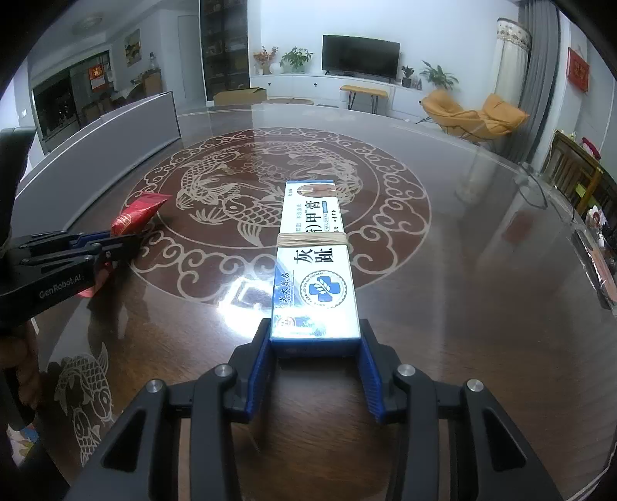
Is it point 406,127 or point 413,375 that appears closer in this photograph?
point 413,375

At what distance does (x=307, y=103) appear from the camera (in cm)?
225.0

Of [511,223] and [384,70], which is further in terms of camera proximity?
[384,70]

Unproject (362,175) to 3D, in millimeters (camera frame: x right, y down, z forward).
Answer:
(55, -98, 246)

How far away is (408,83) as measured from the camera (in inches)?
75.94

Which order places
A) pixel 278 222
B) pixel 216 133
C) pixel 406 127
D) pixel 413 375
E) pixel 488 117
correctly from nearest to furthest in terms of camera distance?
pixel 413 375 < pixel 278 222 < pixel 216 133 < pixel 406 127 < pixel 488 117

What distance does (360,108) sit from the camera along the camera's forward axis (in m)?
2.190

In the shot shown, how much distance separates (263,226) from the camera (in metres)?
0.188

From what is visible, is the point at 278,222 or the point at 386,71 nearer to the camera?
the point at 278,222

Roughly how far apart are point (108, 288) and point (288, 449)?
0.593ft

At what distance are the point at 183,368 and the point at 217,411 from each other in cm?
7.8

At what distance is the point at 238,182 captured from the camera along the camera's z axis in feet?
0.770

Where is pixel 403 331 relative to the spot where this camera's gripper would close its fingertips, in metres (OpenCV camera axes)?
(0.054, 0.004, 0.003)

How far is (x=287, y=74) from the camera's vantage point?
7.208ft

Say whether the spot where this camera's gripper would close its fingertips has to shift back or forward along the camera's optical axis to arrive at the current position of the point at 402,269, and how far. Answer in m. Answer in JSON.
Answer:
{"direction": "forward", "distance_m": 0.033}

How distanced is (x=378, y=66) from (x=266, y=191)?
2.859 meters

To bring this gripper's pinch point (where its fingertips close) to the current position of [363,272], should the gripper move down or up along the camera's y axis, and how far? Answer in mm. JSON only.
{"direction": "up", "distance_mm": 31}

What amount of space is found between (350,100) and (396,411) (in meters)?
2.819

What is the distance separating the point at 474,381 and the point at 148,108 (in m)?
0.480

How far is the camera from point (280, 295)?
11.4 centimetres

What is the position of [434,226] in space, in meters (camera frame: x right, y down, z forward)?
(0.112, -0.034, 0.195)

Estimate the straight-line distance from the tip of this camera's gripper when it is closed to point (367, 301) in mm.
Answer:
39

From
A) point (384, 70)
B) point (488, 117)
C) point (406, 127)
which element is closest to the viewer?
point (406, 127)

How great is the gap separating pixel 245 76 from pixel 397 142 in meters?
3.240

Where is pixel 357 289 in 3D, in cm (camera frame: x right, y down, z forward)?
(2.9, 1.6, 15.2)

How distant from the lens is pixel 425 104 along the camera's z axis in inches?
56.25

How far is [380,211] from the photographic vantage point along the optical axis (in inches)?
8.05
